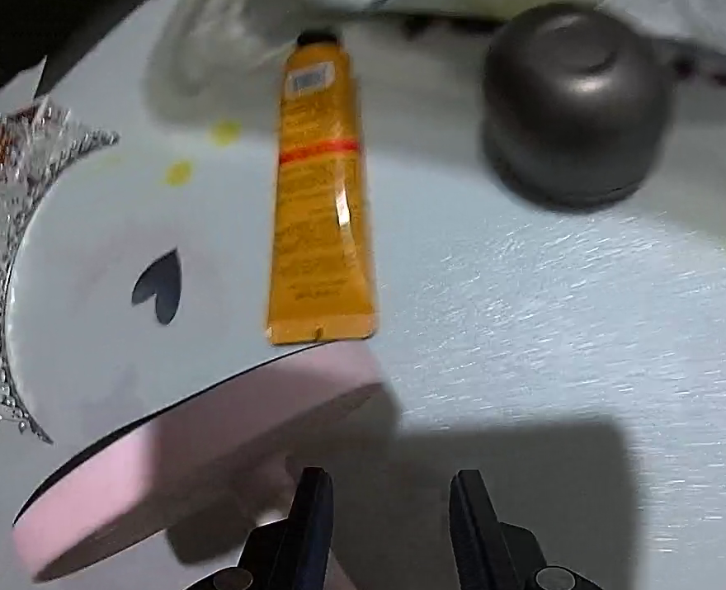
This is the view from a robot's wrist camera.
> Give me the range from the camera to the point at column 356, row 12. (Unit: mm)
183 mm
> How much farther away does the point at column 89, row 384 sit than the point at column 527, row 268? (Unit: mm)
52 mm
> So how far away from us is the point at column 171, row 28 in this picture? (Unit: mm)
233 mm
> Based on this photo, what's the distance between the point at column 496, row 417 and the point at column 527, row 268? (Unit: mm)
43 mm
